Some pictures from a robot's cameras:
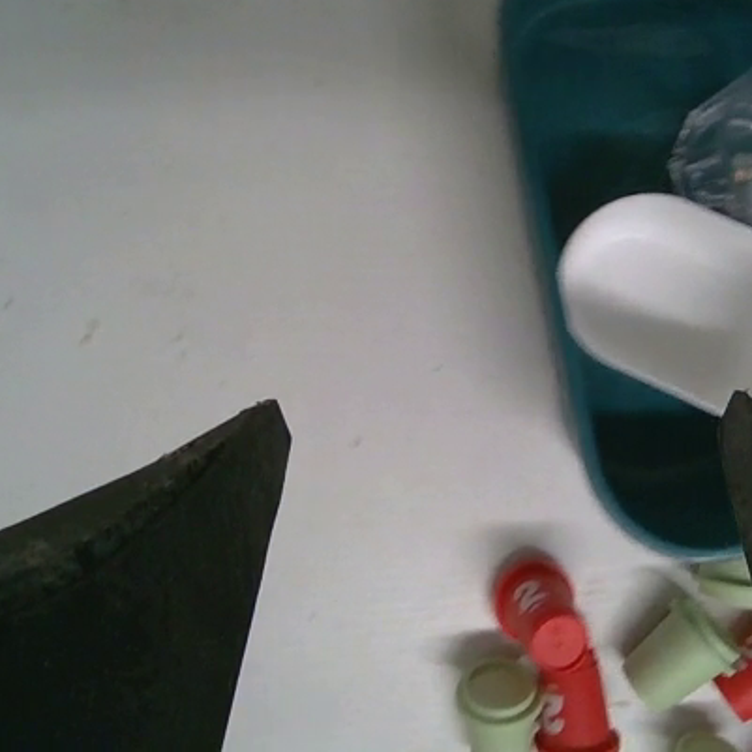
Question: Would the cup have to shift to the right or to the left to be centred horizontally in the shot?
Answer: Left.

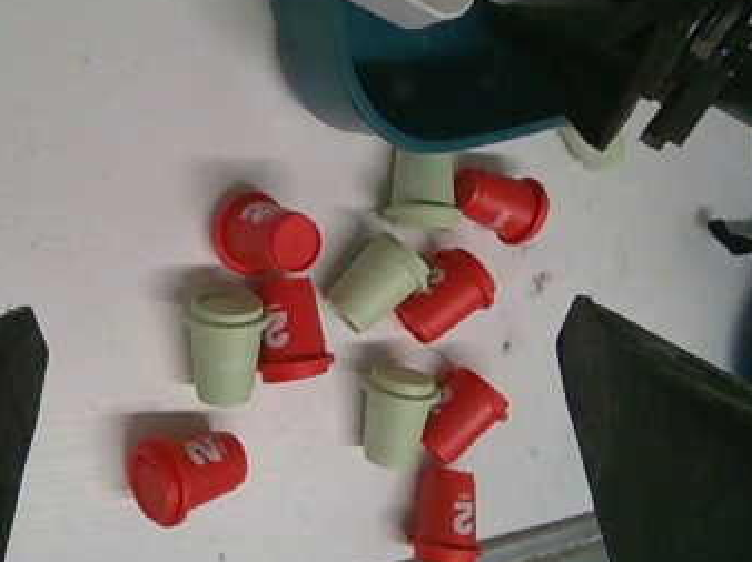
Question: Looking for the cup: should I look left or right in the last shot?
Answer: Left.

